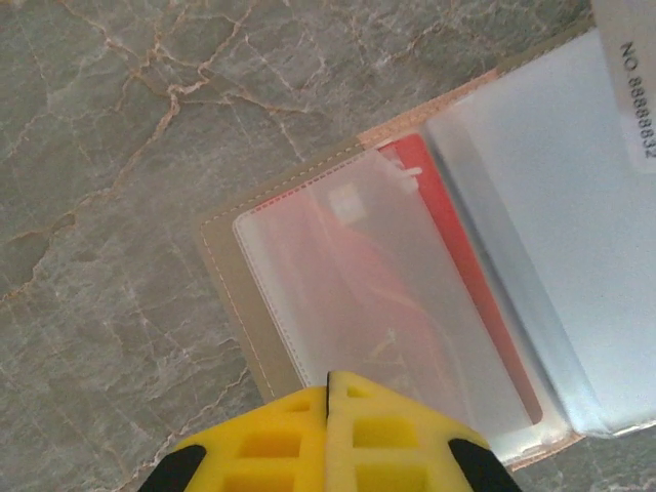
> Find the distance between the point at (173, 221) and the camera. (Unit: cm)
Estimated at 13.2 centimetres.
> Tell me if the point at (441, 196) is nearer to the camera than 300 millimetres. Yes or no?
Yes.
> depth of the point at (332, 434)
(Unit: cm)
Approximately 6.6 centimetres.
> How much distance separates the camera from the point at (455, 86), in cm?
That's 11.8 centimetres.
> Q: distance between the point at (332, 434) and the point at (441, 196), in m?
Somewhere around 0.071 metres.
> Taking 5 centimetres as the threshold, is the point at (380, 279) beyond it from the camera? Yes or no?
Yes.
